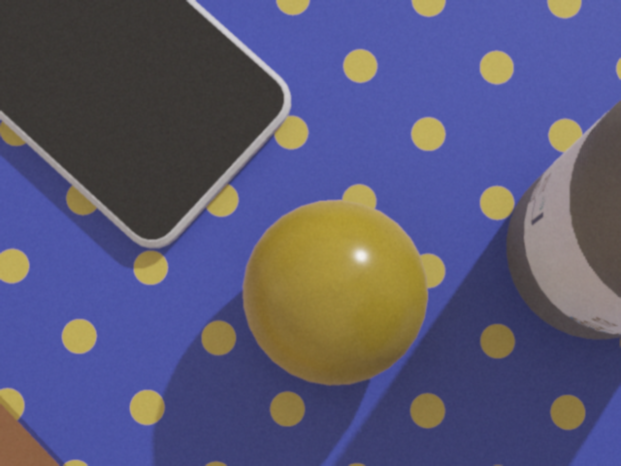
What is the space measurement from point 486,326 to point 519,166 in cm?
5.4

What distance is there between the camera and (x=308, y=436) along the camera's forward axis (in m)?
0.464

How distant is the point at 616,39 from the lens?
18.83 inches

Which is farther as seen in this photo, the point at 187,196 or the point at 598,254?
the point at 187,196

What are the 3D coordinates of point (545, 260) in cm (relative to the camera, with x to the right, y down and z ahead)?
(6.6, 0.8, 40.3)

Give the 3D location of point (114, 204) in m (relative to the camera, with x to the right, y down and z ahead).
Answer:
(-0.063, -0.009, 0.464)

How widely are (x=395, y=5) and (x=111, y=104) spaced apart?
100 mm

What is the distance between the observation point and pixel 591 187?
0.332 meters

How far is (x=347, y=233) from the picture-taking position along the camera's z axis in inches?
16.49

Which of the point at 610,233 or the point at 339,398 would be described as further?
the point at 339,398

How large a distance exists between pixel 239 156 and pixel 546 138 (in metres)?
0.102

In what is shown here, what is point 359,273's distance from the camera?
1.356 feet

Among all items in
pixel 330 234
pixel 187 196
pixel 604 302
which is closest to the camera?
pixel 604 302

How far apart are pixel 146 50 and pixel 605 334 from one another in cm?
17.3

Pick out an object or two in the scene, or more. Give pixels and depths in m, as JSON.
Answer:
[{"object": "ball", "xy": [335, 292], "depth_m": 0.412}]

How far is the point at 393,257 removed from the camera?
1.379 ft

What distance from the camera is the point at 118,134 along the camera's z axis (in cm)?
46.6

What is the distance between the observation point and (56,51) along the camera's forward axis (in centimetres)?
46.9
